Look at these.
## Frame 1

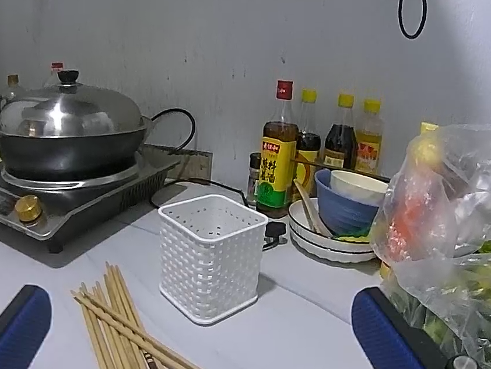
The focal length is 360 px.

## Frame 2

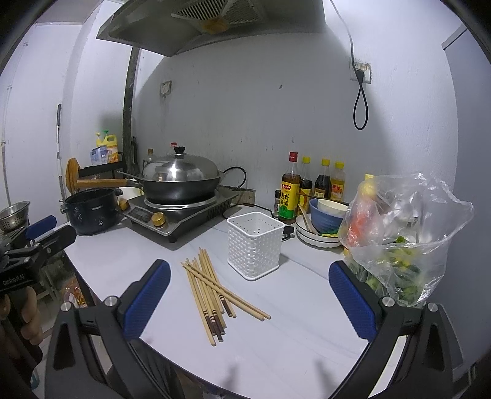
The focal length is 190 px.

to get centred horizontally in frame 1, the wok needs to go right.
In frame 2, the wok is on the left.
